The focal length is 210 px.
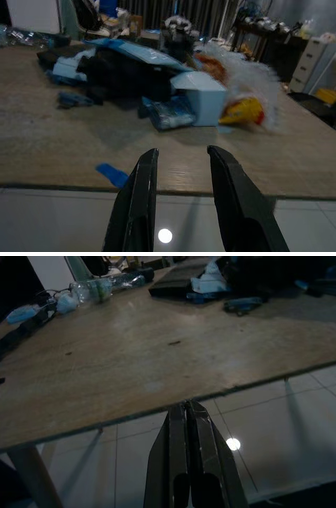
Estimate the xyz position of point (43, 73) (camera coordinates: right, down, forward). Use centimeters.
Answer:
(-27.7, -10.9, 47.4)

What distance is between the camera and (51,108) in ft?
1.151

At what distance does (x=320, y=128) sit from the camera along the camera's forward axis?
44.7 centimetres

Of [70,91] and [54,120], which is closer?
[54,120]

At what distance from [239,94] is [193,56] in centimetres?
19.6

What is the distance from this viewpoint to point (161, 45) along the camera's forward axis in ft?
1.931

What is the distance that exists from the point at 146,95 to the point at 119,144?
5.40 inches

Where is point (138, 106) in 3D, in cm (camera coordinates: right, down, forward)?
(-5.6, -3.1, 39.9)

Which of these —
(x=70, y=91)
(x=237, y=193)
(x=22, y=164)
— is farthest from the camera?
(x=70, y=91)

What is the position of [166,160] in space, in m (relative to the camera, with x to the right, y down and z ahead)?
(-0.003, 0.050, 0.284)

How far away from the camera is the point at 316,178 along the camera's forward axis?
0.303 meters

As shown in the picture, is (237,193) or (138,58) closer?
(237,193)

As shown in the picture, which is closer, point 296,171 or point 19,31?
point 296,171

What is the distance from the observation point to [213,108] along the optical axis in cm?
35.4

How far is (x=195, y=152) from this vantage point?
12.18 inches

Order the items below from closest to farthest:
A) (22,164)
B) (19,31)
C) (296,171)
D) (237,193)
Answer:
(237,193) → (22,164) → (296,171) → (19,31)

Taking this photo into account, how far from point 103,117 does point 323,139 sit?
1.330 ft

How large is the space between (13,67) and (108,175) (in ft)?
1.322

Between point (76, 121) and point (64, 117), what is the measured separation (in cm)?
2.2

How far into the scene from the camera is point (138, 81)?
390mm

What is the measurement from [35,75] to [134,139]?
0.304 metres

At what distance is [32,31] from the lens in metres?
0.642

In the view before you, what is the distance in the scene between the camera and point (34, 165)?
241 millimetres
